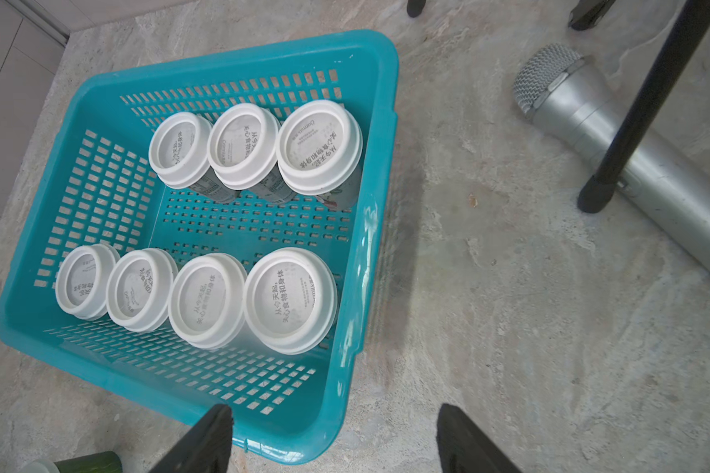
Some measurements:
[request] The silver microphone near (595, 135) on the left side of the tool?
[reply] nope
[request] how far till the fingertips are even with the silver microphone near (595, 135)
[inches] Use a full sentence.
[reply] Along where the gripper points, the separation between its tips and the silver microphone near (595, 135) is 6.2 inches.
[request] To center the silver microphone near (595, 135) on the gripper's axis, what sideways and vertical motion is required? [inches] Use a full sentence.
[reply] Move the gripper 7.4 inches to the right and 2.8 inches up.
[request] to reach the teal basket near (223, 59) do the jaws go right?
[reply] nope
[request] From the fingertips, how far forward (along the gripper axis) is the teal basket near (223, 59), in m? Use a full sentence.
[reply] The gripper's remaining advance to be level with the teal basket near (223, 59) is 0.221 metres.
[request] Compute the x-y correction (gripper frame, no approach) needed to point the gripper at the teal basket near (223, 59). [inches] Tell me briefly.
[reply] It's 3.8 inches to the left and 4.8 inches up.
